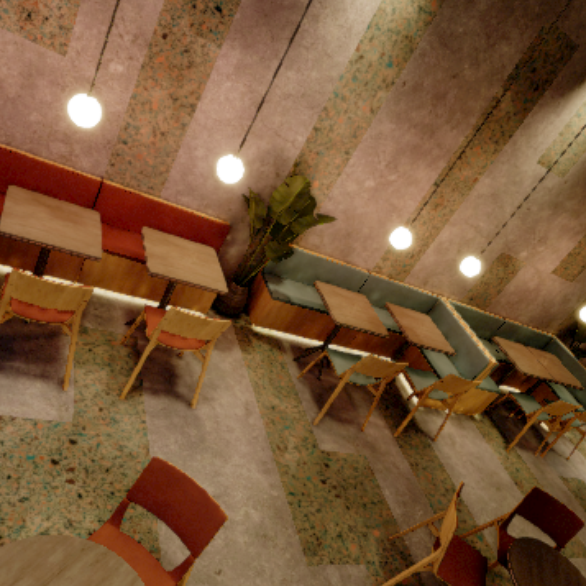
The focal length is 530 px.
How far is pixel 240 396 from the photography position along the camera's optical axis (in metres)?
4.39

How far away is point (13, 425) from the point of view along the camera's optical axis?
3119mm

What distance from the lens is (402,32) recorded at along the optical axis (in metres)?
4.53

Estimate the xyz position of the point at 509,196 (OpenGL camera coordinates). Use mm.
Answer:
(2383, 1041, -5934)

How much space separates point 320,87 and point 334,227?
4.60 ft

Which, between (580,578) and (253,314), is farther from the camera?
(253,314)

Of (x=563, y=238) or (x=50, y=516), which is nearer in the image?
(x=50, y=516)

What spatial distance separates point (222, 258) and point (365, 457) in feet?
7.81

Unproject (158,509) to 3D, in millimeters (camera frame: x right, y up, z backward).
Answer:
(-642, -1035, -2409)

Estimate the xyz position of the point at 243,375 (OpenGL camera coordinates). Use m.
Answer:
(-0.45, -0.75, -4.65)

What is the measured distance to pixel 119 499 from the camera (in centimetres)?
306

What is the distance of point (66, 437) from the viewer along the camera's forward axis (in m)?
3.23

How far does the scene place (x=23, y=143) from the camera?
164 inches

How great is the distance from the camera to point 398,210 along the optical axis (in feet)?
18.4

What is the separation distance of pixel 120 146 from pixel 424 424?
13.1 ft

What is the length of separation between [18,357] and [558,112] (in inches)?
213

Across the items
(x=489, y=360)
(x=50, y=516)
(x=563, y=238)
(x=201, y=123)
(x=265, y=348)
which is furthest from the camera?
(x=563, y=238)

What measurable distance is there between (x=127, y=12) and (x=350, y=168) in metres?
2.28

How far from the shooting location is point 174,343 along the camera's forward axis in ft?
12.4

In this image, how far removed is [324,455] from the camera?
170 inches

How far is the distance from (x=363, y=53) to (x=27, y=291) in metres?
3.25

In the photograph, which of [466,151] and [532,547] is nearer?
[532,547]

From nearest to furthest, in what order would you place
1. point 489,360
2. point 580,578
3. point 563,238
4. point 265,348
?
point 580,578, point 265,348, point 489,360, point 563,238
